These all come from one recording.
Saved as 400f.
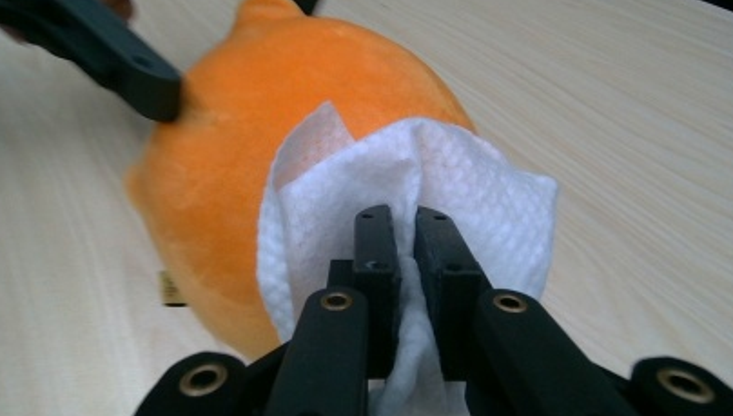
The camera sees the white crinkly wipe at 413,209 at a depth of 108 mm.
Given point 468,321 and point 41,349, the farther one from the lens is point 41,349.
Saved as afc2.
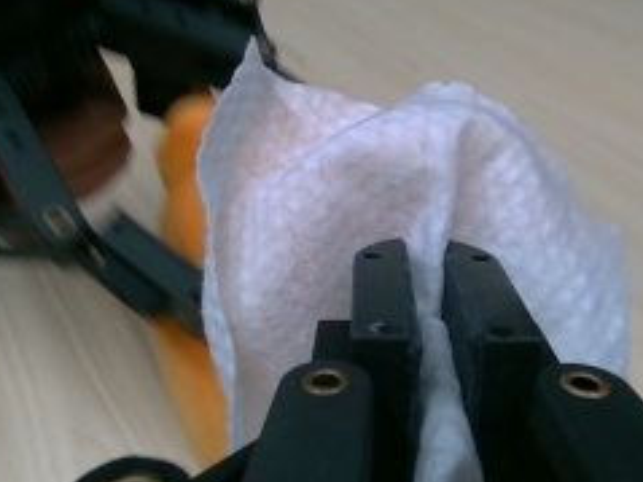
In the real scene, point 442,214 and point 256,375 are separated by 49 mm, point to point.
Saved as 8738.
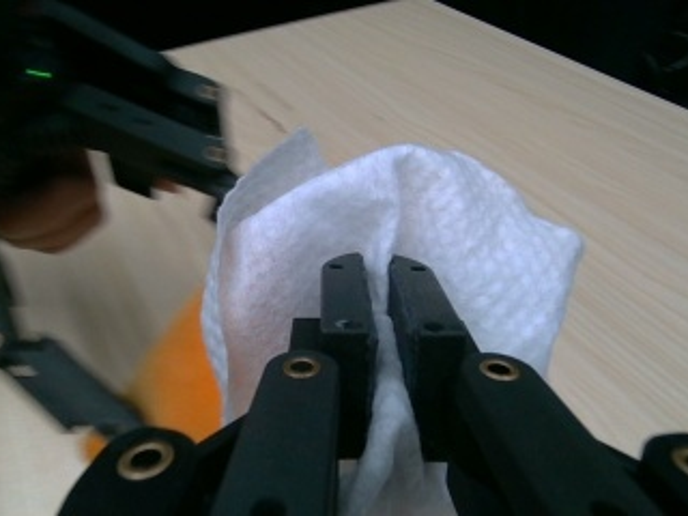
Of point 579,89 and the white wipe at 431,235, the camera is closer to the white wipe at 431,235.
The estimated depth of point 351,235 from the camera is 122 mm.
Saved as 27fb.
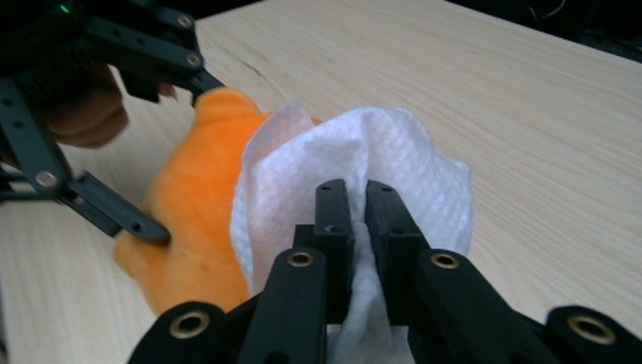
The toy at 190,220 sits 133 mm from the camera.
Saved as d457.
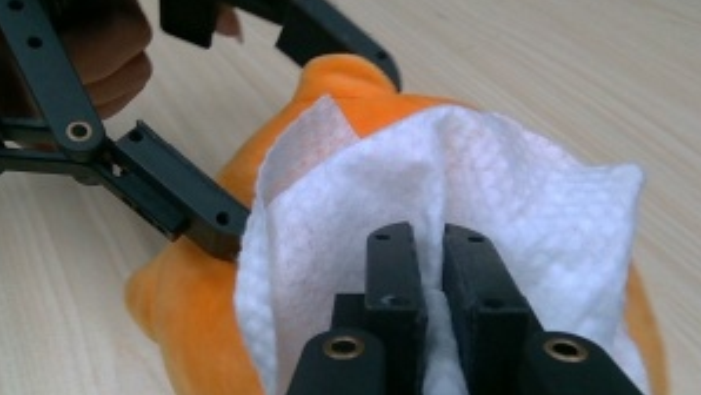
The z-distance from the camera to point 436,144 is 117 mm.
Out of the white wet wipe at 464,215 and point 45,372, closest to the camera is the white wet wipe at 464,215.
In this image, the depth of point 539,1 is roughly 398 mm.
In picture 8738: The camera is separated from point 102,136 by 135 mm.
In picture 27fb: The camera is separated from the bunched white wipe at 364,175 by 112 mm.
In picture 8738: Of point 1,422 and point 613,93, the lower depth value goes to point 1,422.
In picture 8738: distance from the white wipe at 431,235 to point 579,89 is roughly 425 mm
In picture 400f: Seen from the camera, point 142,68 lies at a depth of 112 mm.
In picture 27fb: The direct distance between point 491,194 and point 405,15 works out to 342 mm.
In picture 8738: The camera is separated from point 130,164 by 144 mm.
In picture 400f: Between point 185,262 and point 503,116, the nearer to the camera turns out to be point 185,262.
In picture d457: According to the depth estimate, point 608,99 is 308 mm from the camera.
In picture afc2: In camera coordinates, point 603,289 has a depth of 119 mm.
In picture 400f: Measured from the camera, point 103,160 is 234 mm away.
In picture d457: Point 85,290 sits 215 mm from the camera.
